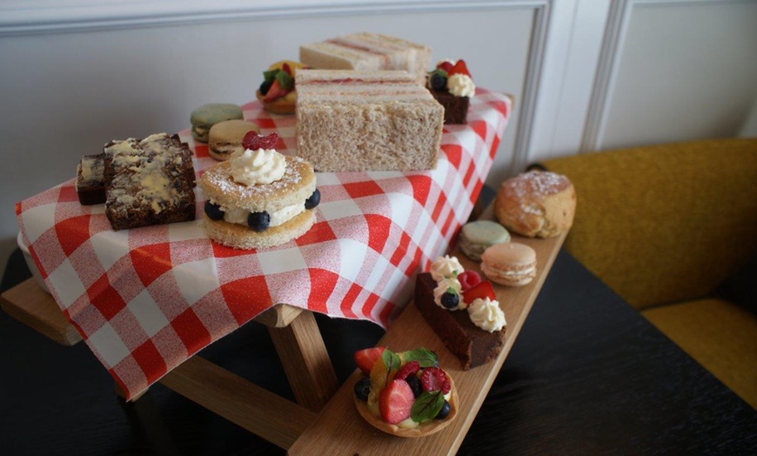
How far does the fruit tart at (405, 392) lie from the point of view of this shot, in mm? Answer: That's 479 millimeters.
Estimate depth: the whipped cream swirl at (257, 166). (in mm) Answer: Around 472 millimeters.
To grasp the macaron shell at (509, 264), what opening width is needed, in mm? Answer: Maybe 45 millimeters.
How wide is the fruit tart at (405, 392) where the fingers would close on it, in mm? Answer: I'd put it at 75 millimeters.
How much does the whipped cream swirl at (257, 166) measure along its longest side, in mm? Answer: 36 millimeters end to end.
